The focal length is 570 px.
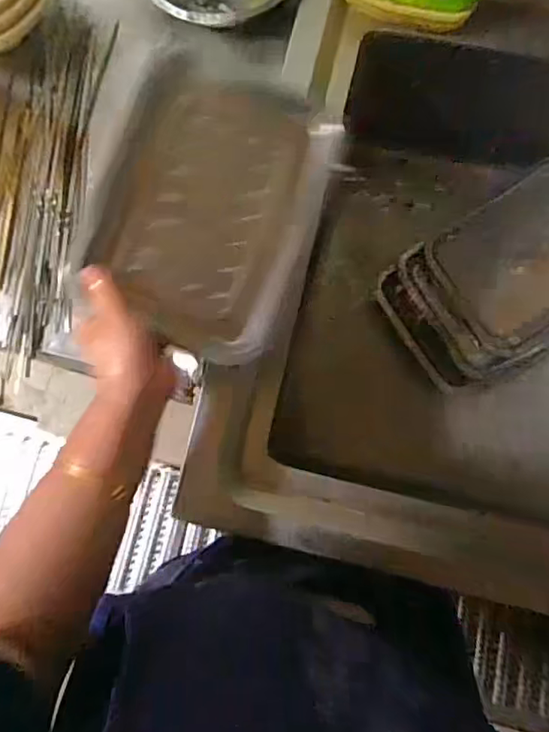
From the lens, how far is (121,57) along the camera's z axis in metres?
0.691

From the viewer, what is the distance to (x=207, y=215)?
1.704ft

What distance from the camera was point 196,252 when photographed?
1.718ft

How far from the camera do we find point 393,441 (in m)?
0.880

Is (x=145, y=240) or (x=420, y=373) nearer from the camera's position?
(x=145, y=240)

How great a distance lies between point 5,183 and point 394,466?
0.664 metres

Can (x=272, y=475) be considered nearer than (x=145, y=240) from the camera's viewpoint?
No

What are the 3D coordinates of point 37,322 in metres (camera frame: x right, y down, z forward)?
(-0.268, -0.050, 0.627)

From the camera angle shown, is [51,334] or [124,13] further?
[124,13]

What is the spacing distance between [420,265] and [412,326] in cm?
9.0

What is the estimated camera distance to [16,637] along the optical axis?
0.380 meters

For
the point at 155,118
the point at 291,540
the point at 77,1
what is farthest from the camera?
the point at 77,1

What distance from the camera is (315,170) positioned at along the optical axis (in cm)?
52.2

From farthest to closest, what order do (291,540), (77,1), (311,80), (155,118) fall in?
(77,1), (311,80), (291,540), (155,118)

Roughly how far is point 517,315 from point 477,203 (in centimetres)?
17.4

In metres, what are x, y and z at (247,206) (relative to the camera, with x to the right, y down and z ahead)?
(-0.025, -0.150, 0.519)

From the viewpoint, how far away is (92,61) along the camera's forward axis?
0.685 metres

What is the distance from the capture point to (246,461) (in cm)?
57.6

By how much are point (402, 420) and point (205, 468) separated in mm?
402

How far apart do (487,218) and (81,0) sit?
2.092 ft

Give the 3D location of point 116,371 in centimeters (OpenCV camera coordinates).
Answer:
(-13.2, 0.4, 46.7)

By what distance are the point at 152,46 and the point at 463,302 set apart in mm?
552

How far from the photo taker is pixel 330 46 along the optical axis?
0.642m
